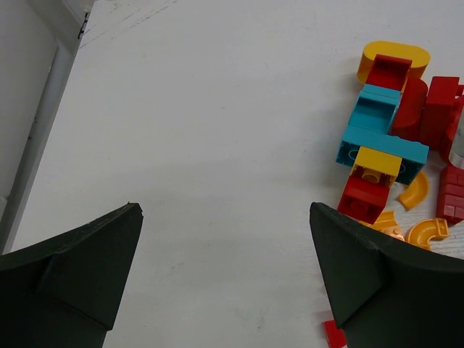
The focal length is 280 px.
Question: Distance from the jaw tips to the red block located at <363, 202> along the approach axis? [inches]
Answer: around 1.7in

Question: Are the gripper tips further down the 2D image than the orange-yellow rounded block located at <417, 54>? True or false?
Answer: true

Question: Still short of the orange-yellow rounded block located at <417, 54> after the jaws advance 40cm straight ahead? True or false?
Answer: false

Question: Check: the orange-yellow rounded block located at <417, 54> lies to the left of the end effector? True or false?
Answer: false

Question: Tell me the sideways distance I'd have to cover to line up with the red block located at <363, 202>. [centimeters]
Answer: right by 10.7cm

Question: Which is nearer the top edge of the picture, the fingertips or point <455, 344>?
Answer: the fingertips

